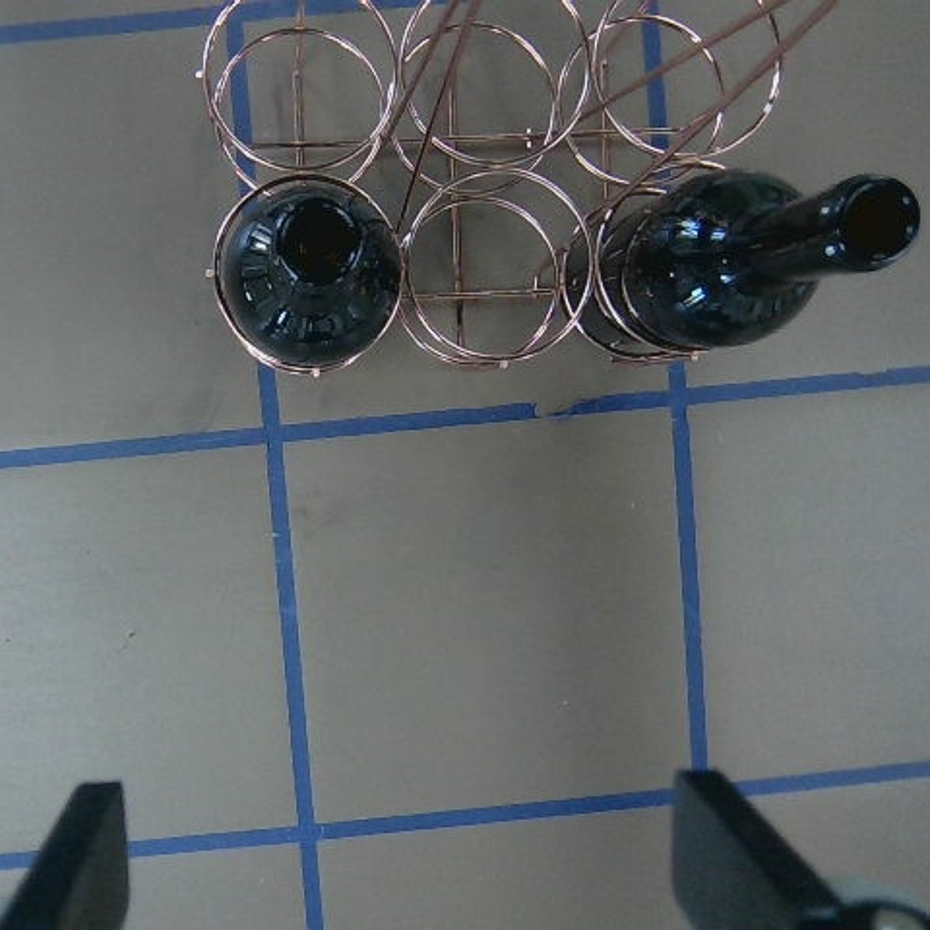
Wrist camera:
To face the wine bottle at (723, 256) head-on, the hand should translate 13.8 centimeters right and 12.1 centimeters up.
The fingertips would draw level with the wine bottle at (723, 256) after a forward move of 19.1 centimeters.
